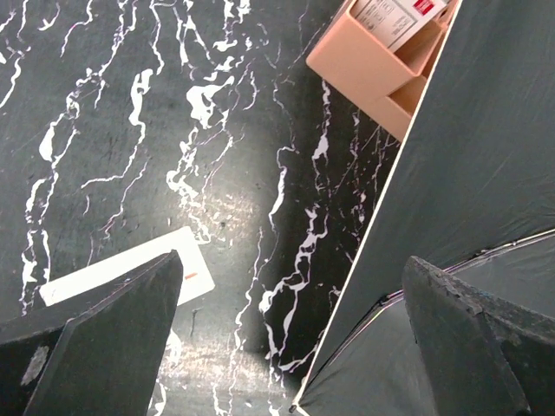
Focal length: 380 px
depth from camera for the white packet at pixel (x=395, y=17)
(A) 54.6 centimetres
(B) 30.9 centimetres
=> (B) 30.9 centimetres
is the point at (x=330, y=147) further away than 20 centimetres from cam
(A) Yes
(B) No
=> (A) Yes
Depth reading at the point at (x=271, y=373)?
(A) 16.7 centimetres
(B) 3.9 centimetres
(C) 8.1 centimetres
(D) 34.5 centimetres
=> (D) 34.5 centimetres
Compare the depth of the point at (x=435, y=299) and the peach file organizer at pixel (x=359, y=65). Which is farther?
(A) the point at (x=435, y=299)
(B) the peach file organizer at pixel (x=359, y=65)
=> (B) the peach file organizer at pixel (x=359, y=65)
Give the depth of the point at (x=370, y=180) relative to the camera.
(A) 61.3 centimetres
(B) 144.3 centimetres
(C) 94.0 centimetres
(D) 39.9 centimetres
=> (D) 39.9 centimetres
Which sits further from the lens, the point at (x=369, y=205) or the point at (x=149, y=360)?
(A) the point at (x=149, y=360)
(B) the point at (x=369, y=205)
=> (B) the point at (x=369, y=205)
